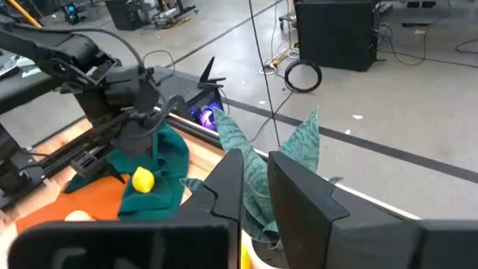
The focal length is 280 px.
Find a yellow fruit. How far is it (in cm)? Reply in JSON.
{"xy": [142, 177], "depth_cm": 57.9}
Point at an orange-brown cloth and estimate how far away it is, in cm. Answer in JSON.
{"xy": [98, 198], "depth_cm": 59.0}
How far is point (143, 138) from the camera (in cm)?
48.0
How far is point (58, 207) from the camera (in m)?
0.578
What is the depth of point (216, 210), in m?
0.062
